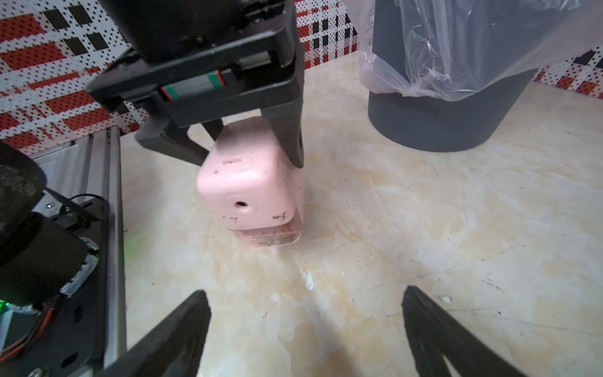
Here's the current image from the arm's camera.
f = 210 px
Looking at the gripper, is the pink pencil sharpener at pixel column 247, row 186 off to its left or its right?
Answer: Left, as far as I can tell.
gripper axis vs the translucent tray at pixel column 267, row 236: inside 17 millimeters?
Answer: Nope.
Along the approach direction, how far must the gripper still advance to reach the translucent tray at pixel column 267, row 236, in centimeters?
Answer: 6 centimeters more.
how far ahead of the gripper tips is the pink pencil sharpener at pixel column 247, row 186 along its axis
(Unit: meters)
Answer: 0.05 meters more.
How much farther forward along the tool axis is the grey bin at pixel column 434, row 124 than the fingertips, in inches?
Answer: 8 inches in the pointing direction.
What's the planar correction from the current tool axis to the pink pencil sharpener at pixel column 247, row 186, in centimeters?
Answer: You'd move 3 centimeters left and 3 centimeters up.
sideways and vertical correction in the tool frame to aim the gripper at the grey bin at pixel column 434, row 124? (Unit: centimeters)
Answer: Move the gripper 17 centimeters right and 3 centimeters up.
